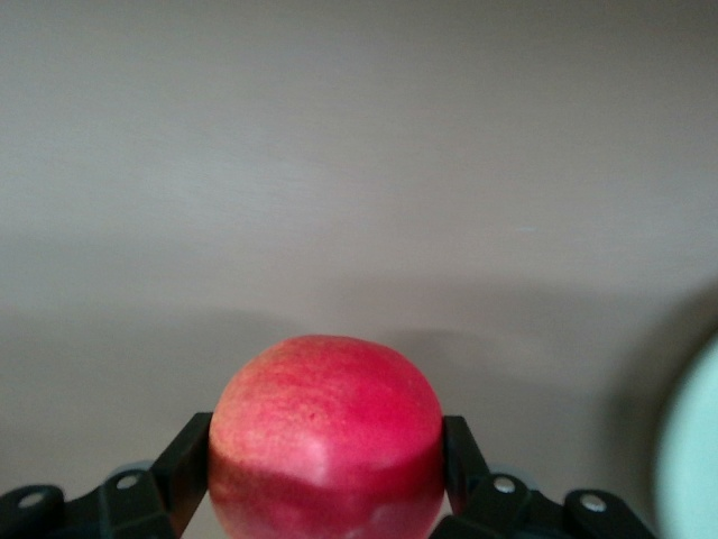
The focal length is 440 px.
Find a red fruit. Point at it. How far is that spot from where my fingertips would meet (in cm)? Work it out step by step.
Where the fingertips would meet: at (333, 429), depth ≈ 16.4 cm
Red fruit: at (325, 429), depth ≈ 11.6 cm
Ahead = object depth - fingertip depth = 11.6 - 16.4 = -4.8 cm
Right of the fingertips ≈ 0.1 cm
Down from the fingertips ≈ -1.7 cm
Distance = √(ahead² + right² + down²) = √((-4.8)² + 0.1² + (-1.7)²) = 5.1 cm
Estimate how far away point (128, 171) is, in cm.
25.6
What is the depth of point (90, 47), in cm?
25.2
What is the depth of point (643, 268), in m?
0.236
